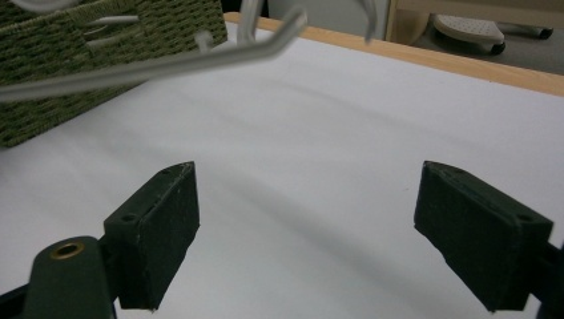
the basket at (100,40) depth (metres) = 0.38
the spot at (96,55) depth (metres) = 0.39
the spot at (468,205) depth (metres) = 0.08
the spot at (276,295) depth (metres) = 0.20
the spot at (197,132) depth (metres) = 0.34
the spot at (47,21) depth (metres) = 0.34
